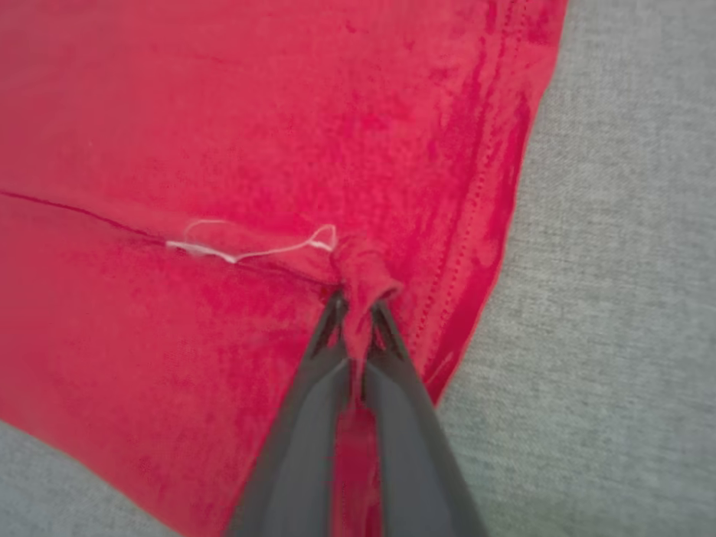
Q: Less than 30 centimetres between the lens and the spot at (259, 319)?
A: yes
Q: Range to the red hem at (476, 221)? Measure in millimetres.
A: 112 millimetres
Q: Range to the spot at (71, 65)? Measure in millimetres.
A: 163 millimetres
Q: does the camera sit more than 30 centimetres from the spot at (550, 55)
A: no
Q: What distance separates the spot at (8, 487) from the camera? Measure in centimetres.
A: 12.9 centimetres
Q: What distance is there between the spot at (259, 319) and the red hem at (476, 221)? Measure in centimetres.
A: 7.3 centimetres
